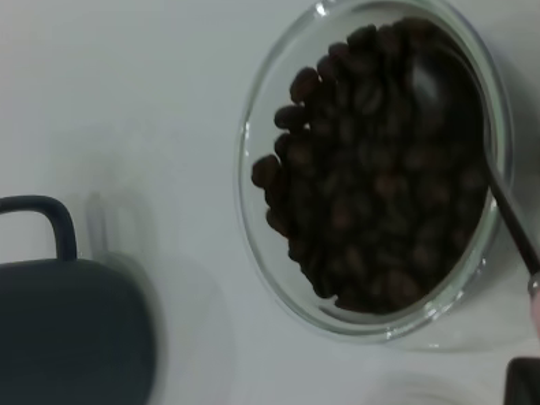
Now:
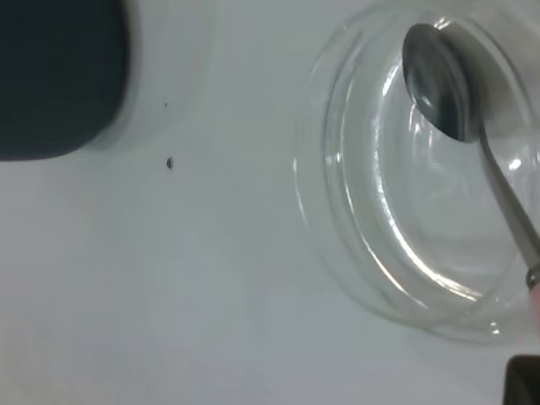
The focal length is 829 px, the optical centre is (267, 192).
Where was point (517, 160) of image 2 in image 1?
out of view
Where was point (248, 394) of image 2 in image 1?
out of view
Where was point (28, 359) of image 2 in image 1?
out of view
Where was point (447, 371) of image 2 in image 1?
out of view
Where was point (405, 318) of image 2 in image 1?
out of view
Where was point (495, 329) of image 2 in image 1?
out of view
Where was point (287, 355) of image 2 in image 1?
out of view
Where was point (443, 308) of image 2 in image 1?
out of view
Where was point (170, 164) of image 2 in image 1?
out of view
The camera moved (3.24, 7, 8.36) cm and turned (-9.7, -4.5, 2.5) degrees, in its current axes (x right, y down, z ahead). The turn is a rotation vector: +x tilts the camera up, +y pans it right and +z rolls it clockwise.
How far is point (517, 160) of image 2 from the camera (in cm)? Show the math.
Match in image 1: out of view, so can't triangulate
Depth by eye ≈ 18.9 cm
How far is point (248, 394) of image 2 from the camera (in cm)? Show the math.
Match in image 1: out of view, so can't triangulate
Depth by eye ≈ 28.1 cm
